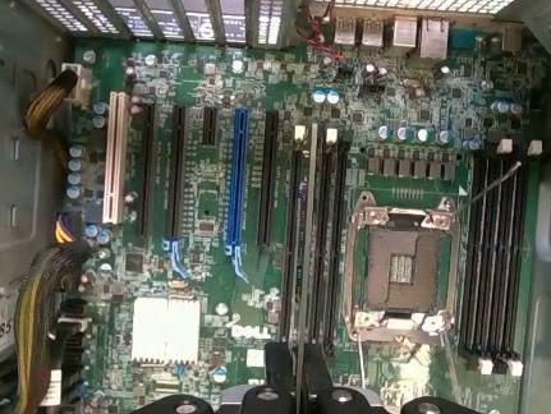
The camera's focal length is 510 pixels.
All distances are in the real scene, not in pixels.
point (333,105)–point (92,257) distance: 7.6 inches
sensor-to-point (21,91) distance: 11.0 inches
d(point (465,63), point (151,13)): 8.3 inches
3D dist point (70,403) to point (82,307): 2.5 inches
point (465,63) camera distance: 13.6 inches
